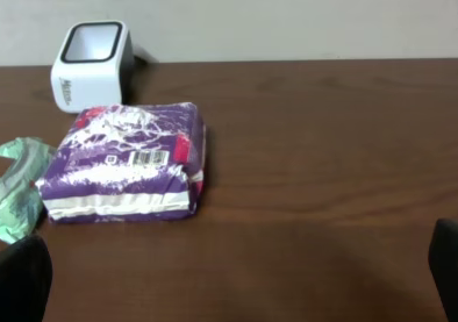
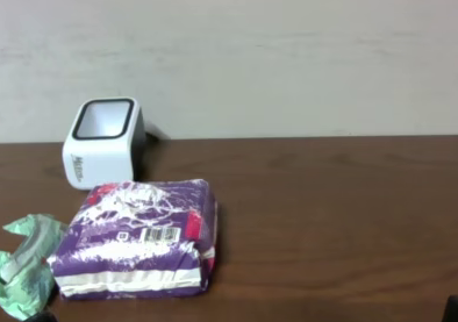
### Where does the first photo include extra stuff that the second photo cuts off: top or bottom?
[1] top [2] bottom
2

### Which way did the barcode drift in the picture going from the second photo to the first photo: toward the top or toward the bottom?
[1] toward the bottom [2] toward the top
2

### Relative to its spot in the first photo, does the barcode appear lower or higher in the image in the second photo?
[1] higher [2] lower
2

